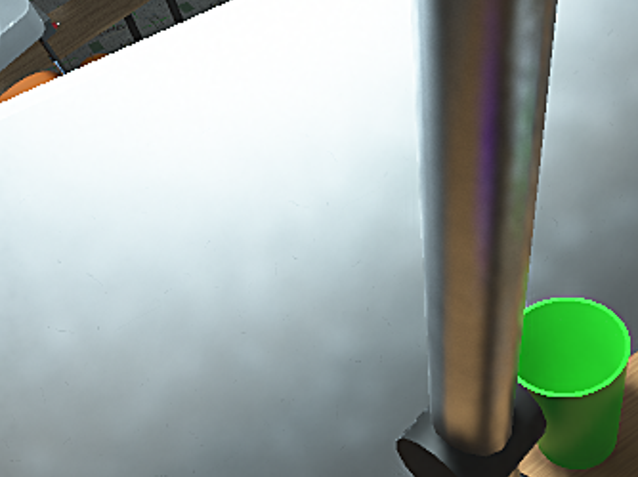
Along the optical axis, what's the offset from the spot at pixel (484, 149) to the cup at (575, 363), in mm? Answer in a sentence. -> Measured from the camera, the cup at (575, 363) sits behind the spot at pixel (484, 149) by 349 mm.
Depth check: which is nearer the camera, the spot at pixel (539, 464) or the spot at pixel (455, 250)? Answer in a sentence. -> Between the spot at pixel (539, 464) and the spot at pixel (455, 250), the one closer to the camera is the spot at pixel (455, 250).
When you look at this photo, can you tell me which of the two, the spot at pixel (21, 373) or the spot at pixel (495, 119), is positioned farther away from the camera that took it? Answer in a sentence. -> From the camera's viewpoint, the farther of the spot at pixel (21, 373) and the spot at pixel (495, 119) is the spot at pixel (21, 373).
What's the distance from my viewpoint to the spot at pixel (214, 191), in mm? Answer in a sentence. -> The z-distance from the camera to the spot at pixel (214, 191) is 593 mm.
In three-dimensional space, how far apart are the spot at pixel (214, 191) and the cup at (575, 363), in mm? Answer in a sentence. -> Measured point to point, the spot at pixel (214, 191) and the cup at (575, 363) are 303 mm apart.
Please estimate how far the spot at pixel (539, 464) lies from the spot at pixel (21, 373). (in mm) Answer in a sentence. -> The straight-line distance between the spot at pixel (539, 464) and the spot at pixel (21, 373) is 380 mm.
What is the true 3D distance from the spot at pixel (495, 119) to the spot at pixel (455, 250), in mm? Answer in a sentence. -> The actual distance between the spot at pixel (495, 119) and the spot at pixel (455, 250) is close to 77 mm.
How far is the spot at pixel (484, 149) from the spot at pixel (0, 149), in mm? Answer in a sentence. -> The 3D distance between the spot at pixel (484, 149) and the spot at pixel (0, 149) comes to 325 mm.
